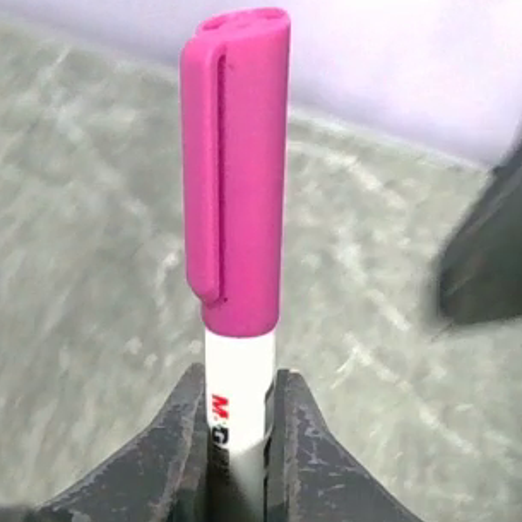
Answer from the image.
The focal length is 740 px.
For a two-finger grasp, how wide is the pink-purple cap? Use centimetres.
1.2 cm

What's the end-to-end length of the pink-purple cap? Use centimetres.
4.0 cm

